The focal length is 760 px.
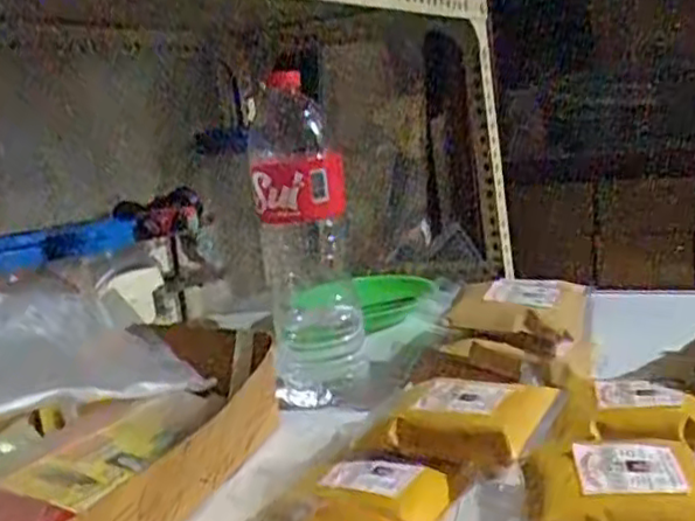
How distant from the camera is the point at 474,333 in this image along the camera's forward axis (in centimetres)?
69.3

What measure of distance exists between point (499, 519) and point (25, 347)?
40.1cm

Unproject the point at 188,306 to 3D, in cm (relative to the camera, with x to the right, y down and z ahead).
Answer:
(-20.9, 6.1, 102.1)

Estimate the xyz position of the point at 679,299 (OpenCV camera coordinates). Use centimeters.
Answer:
(40.3, 4.8, 91.1)

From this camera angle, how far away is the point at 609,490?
1.501ft

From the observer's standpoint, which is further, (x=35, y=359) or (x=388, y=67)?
(x=388, y=67)

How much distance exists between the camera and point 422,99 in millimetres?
1303

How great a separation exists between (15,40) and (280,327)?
0.459 m

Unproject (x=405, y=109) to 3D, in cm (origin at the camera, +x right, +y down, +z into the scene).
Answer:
(10.3, -26.6, 133.9)

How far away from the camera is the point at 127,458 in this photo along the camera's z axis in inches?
21.58

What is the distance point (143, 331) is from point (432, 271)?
0.567 m

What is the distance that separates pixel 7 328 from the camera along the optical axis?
0.629 meters

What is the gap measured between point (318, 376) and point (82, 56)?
1.550 feet

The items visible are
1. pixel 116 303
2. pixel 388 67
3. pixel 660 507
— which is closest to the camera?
pixel 660 507

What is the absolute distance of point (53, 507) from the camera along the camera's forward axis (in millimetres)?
469

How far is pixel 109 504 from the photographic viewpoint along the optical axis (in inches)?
17.17

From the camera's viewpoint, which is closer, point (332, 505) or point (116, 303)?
point (332, 505)

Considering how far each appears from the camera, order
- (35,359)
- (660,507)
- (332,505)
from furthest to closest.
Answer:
(35,359) > (332,505) > (660,507)

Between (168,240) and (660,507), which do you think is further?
(168,240)

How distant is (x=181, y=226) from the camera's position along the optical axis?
97.7cm

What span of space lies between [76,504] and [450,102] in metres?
0.948

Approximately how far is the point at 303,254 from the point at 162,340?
0.501ft

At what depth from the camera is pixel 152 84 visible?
94.5 centimetres
